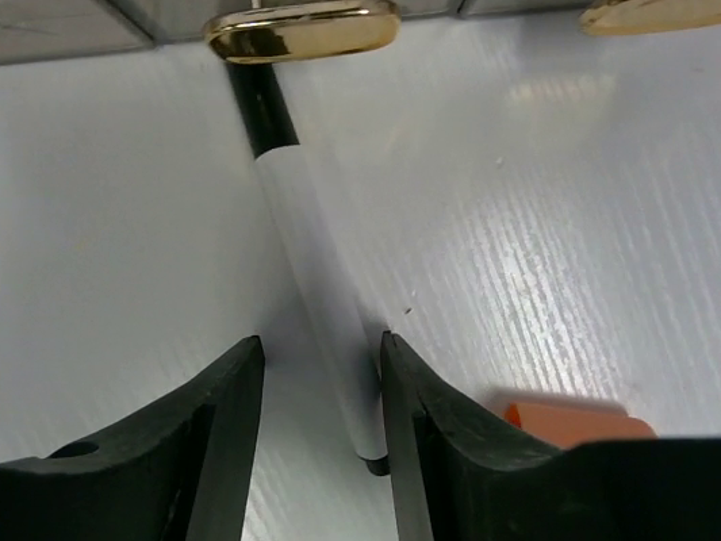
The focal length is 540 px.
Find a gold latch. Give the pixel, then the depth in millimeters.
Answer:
(302, 27), 100 millimeters

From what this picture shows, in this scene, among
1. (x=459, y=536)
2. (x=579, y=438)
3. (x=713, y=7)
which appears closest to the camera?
(x=459, y=536)

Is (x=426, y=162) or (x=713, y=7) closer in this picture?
(x=713, y=7)

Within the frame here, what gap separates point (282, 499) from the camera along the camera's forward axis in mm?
156

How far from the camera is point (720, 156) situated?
14.9 centimetres

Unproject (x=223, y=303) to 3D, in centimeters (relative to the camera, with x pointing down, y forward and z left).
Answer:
(0.9, 14.9, 3.9)

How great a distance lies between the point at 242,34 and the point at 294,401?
0.098 meters

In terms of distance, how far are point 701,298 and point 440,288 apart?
74 mm

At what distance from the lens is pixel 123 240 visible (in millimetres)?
146

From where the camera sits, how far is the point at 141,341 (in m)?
0.150

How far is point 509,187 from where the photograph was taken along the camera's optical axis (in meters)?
0.148

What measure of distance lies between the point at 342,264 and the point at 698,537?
0.122 metres

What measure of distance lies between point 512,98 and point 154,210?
0.335ft

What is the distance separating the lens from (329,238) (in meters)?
0.147

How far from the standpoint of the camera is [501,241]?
0.491 feet

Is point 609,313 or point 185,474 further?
point 609,313

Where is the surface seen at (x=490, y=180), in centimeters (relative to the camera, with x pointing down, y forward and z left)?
(-2.5, 14.8, -3.5)

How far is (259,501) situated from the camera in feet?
0.511

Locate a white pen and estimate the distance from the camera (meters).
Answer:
(310,273), 0.146 meters
